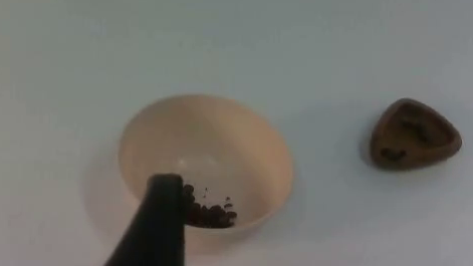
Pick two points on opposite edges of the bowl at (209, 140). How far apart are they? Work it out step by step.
Physical size ≈ 14.4 cm
Opposite edges: (132, 119), (282, 204)
Size in the image = √((282 - 132)² + (204 - 119)²) = 172 px
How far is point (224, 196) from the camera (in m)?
0.557
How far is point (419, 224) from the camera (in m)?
0.556
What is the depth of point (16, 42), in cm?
71.5
